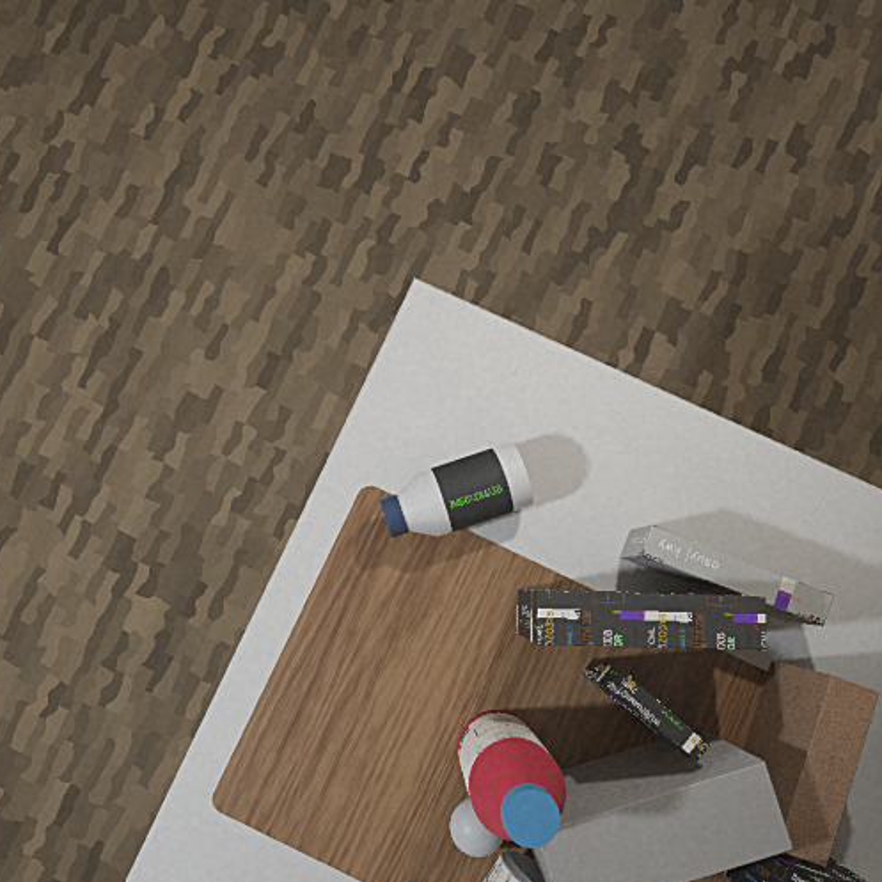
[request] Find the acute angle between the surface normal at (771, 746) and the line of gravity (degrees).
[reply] 90 deg
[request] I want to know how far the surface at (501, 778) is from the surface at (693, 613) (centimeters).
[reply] 16.3 cm
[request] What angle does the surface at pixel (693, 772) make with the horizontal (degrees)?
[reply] 90 deg
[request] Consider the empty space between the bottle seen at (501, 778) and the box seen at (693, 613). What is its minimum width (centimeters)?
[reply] 5.8 cm
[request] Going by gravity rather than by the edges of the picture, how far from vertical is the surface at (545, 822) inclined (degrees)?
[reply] 90 deg
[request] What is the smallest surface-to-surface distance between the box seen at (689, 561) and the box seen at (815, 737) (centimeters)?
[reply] 3.1 cm
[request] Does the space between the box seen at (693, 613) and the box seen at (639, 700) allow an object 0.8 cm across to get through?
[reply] yes
